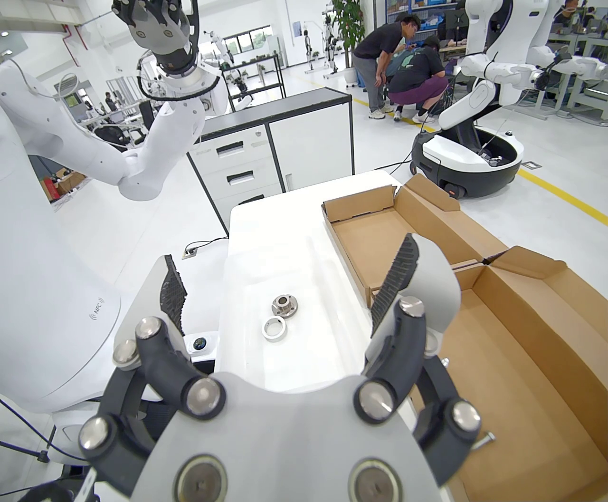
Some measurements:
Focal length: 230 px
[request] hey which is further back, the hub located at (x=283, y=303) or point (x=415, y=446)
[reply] The hub located at (x=283, y=303).
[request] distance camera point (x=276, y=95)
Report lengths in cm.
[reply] 340 cm or so.
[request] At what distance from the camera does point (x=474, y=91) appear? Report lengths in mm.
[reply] Point (x=474, y=91) sits about 1339 mm away.
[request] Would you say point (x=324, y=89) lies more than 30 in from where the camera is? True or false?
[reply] true
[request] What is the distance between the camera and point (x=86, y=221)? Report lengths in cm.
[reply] Roughly 270 cm.
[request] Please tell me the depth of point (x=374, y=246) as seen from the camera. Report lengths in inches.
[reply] Close to 22 in.
